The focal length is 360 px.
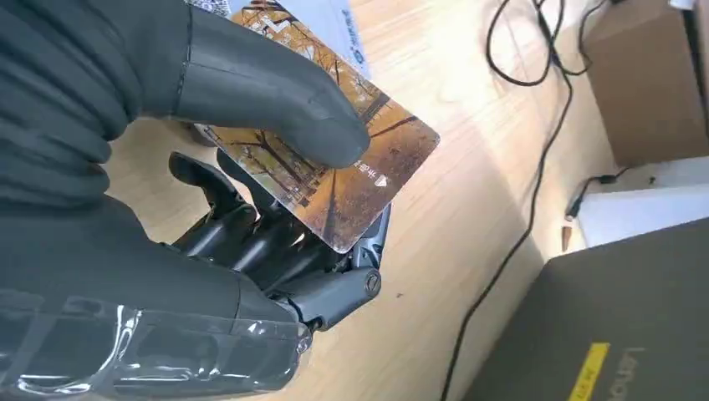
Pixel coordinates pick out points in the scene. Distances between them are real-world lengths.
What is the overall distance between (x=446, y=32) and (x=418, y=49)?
5.0 cm

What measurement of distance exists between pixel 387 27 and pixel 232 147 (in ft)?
0.735

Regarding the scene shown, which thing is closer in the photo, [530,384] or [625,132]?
[530,384]

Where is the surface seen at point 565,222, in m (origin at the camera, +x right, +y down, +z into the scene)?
(0.272, 0.025, 0.464)

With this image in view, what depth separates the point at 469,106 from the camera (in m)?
0.361

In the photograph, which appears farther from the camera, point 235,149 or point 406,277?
point 406,277

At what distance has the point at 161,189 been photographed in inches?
7.86

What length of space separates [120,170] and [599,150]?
62.0cm

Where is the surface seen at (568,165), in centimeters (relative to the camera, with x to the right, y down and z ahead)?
(28.8, -5.0, 48.4)

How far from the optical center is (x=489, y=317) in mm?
352

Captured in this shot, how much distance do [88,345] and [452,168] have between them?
0.314m

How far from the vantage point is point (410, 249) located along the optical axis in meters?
0.299

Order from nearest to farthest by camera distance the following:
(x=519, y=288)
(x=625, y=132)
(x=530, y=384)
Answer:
(x=530, y=384) < (x=519, y=288) < (x=625, y=132)

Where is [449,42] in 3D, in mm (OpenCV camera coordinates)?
(91, -156, 348)

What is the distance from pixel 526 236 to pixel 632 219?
0.140 meters

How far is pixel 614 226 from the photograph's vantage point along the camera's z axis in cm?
44.1

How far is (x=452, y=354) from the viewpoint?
0.323 m

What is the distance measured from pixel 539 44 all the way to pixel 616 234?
0.257m

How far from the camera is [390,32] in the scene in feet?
0.979

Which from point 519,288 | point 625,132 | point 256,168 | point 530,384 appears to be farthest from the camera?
point 625,132

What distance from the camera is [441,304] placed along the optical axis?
318mm

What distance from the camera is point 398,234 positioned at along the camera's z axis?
290 millimetres
